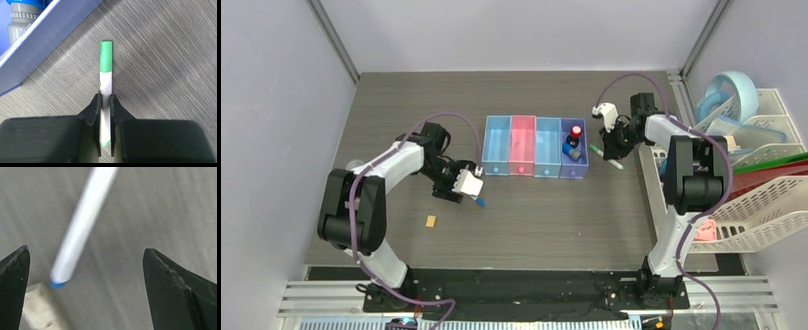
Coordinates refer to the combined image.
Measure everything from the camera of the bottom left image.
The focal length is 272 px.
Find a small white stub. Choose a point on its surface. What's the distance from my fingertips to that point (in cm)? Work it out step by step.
Where the fingertips would meet: at (89, 253), depth ≈ 14.9 cm
Small white stub: at (49, 328), depth ≈ 19.3 cm
Forward = object depth - fingertip depth = 19.3 - 14.9 = 4.4 cm
Right of the fingertips ≈ -2.9 cm
Down from the fingertips ≈ 6.0 cm
Total distance = sqrt(forward^2 + right^2 + down^2) = sqrt(4.4^2 + (-2.9)^2 + 6.0^2) = 8.0 cm
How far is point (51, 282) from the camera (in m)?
0.190
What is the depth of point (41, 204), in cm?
17.4
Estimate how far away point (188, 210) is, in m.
0.157
